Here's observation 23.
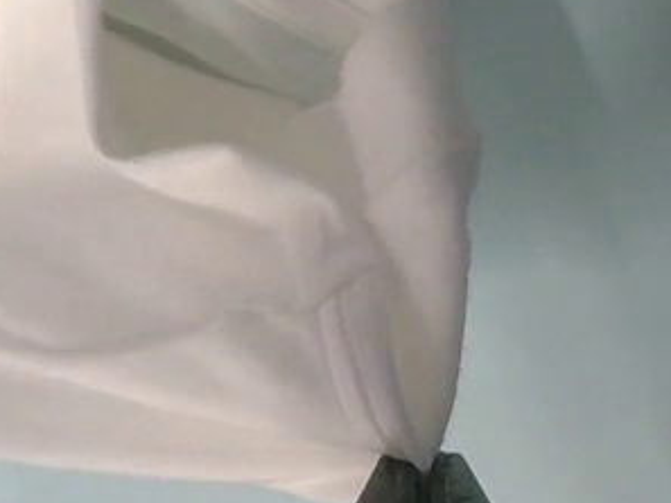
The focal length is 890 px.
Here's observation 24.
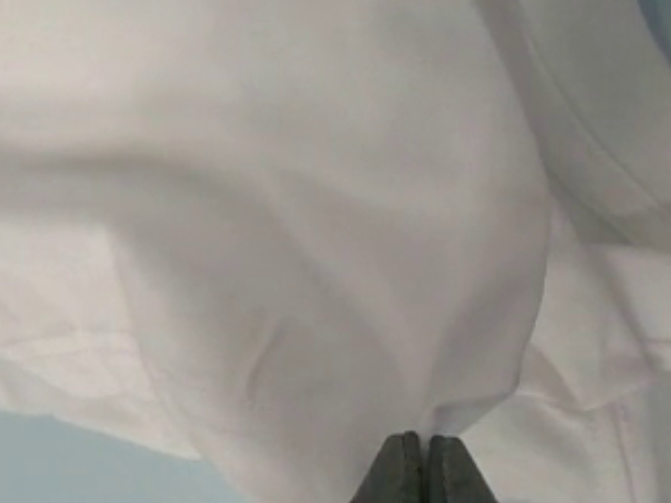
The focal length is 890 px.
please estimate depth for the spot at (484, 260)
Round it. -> 0.19 m.
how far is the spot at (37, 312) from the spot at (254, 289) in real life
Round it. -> 0.07 m.
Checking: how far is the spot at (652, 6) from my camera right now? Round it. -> 0.15 m.
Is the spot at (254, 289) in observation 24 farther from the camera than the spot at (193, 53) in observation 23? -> Yes.
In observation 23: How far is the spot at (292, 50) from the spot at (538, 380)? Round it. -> 0.10 m.
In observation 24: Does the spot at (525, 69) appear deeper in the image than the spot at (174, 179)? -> No.
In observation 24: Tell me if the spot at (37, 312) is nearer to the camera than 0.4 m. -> Yes.
